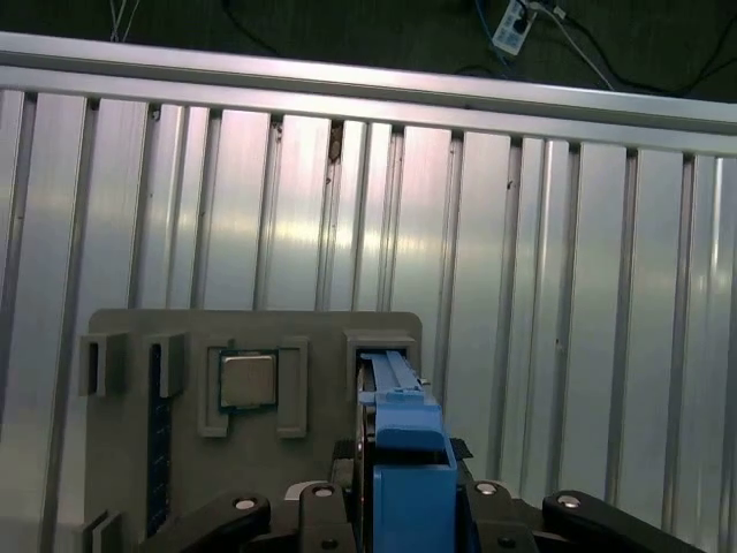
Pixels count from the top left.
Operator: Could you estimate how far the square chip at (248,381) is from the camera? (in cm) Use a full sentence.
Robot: Looking through the camera, the square chip at (248,381) is about 27.3 centimetres away.
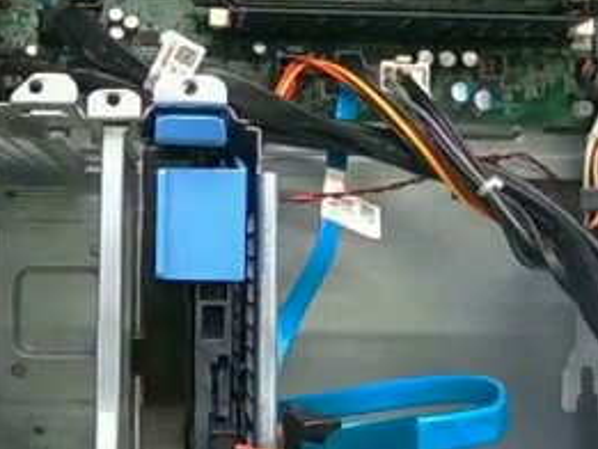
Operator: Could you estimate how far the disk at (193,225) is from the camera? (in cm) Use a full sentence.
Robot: Looking through the camera, the disk at (193,225) is about 21.1 centimetres away.
